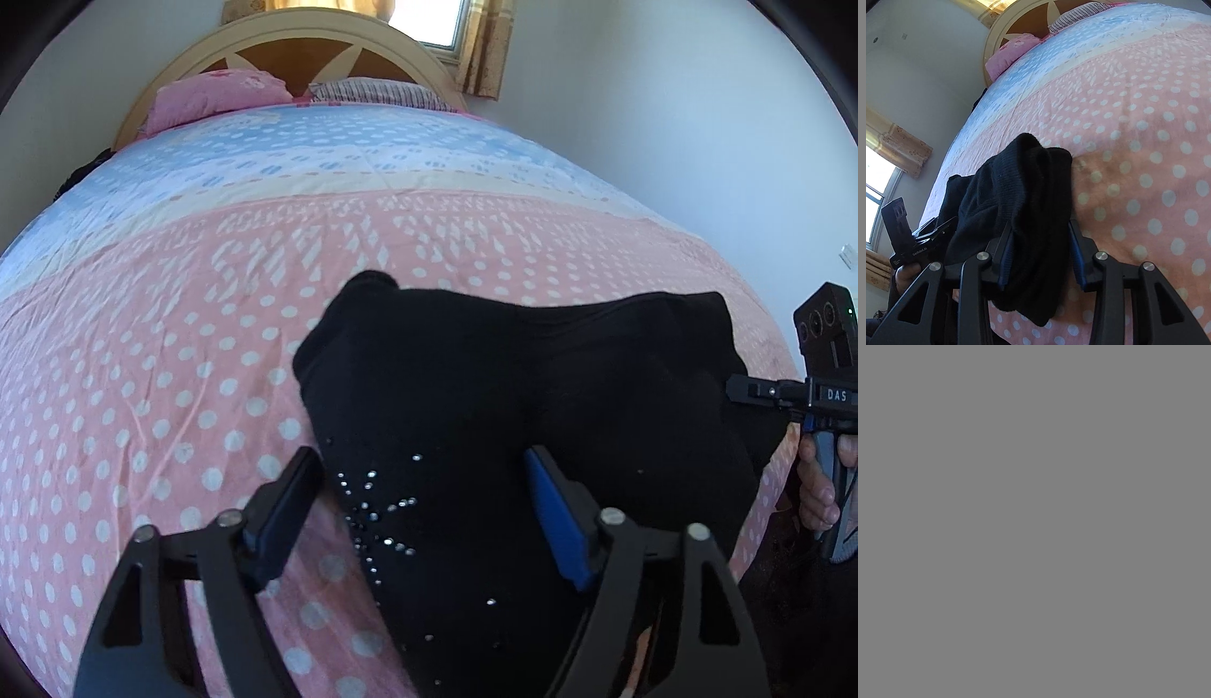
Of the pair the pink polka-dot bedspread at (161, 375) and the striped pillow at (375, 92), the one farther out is the striped pillow.
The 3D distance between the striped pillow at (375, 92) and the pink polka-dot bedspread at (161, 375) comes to 1482 mm.
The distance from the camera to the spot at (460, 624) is 66 mm.
